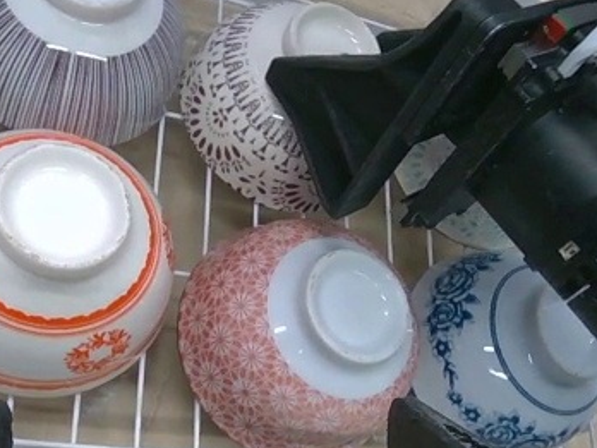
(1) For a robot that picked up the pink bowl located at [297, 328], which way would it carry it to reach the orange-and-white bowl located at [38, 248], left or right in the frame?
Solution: left
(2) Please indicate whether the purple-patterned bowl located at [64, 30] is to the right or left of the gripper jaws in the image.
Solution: left
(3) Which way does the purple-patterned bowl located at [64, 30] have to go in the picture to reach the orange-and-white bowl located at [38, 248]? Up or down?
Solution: down
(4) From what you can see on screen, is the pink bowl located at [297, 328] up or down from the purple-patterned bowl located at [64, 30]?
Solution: down
